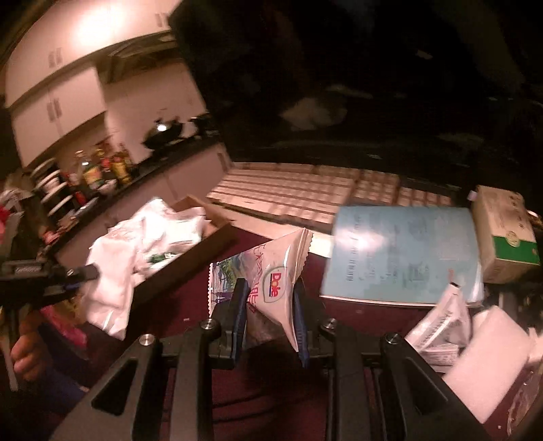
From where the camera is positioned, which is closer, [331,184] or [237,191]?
[331,184]

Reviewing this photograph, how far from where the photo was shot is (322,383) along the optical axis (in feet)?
0.399

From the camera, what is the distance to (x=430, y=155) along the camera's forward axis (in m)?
0.197

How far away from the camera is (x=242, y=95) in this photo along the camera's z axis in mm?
321

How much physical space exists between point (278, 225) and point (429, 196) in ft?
0.680

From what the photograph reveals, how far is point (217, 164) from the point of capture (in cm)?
117.7

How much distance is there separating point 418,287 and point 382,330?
4.9 centimetres

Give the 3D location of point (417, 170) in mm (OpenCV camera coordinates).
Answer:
(201, -80, 223)

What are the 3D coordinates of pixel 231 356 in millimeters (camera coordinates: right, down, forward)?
(-12, 40, 56)

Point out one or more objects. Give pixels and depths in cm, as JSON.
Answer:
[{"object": "Dole snack packet", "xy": [272, 268], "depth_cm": 10.0}, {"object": "booklet", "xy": [404, 251], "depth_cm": 16.9}]

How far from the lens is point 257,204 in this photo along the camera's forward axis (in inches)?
12.64

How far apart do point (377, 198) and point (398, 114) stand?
0.372 ft

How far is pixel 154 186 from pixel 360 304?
41.85 inches

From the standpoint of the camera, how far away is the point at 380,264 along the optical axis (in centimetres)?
17.5

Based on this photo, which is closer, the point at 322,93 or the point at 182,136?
the point at 322,93

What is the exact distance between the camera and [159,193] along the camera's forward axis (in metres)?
0.972

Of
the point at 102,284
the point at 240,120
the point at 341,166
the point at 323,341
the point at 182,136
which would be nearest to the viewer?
the point at 323,341

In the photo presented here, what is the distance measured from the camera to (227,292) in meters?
0.115
